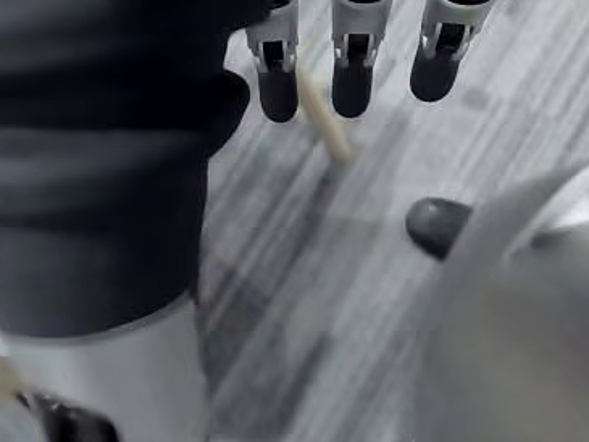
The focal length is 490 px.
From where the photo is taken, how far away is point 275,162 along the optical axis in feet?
2.225

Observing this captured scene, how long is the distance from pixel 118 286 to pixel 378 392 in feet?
1.800

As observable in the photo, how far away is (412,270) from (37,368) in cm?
54.6

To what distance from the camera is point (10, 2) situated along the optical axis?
4.6 centimetres

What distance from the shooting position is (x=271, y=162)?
0.679m

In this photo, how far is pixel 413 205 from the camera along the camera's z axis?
1.963 feet

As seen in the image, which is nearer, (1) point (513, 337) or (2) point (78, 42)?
(2) point (78, 42)

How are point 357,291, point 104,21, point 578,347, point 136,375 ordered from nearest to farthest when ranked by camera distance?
point 104,21 < point 136,375 < point 578,347 < point 357,291

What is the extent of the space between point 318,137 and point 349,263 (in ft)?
0.590

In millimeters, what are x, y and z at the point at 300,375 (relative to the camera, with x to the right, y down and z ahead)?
(8, 189, 597)

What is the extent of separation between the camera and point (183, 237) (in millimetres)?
69

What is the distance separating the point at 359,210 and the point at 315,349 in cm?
18.2

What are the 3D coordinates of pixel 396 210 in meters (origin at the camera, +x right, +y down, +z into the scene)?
(0.128, -0.013, 0.608)

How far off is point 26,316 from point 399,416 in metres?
0.553

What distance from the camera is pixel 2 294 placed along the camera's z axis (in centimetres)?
6.2

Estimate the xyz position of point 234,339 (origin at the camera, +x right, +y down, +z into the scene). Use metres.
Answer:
(-0.077, 0.154, 0.634)

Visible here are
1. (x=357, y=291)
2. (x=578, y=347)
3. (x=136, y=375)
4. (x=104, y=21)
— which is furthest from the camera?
(x=357, y=291)

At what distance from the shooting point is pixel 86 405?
7.1 cm

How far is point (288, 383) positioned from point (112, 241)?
0.575 metres

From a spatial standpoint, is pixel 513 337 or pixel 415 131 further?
pixel 415 131

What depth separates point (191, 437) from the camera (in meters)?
0.085

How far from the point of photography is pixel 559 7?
612 millimetres
